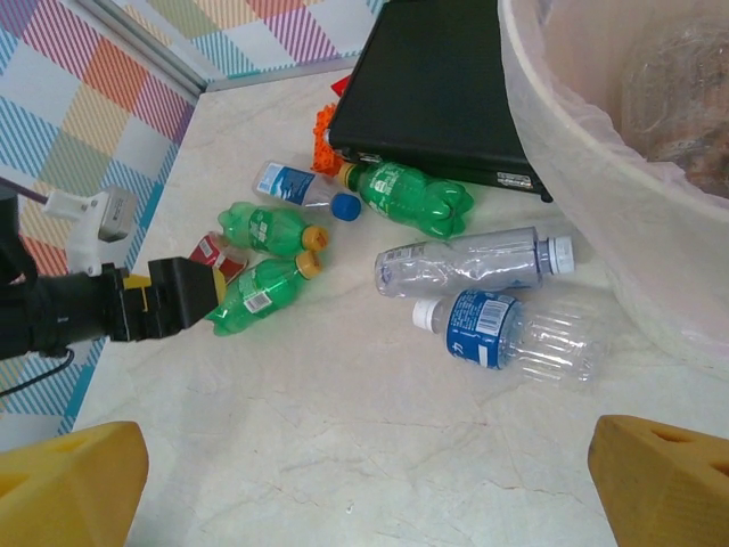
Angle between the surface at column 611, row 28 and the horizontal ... 86 degrees
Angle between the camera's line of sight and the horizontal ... 55 degrees
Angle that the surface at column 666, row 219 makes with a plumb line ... 5 degrees
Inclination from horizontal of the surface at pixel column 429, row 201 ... 19 degrees
